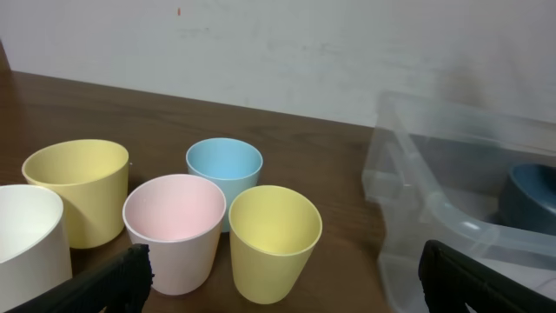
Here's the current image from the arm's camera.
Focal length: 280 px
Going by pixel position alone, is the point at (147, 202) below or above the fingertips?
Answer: above
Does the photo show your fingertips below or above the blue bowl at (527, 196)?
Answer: below
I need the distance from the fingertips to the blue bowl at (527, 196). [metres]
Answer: 0.387
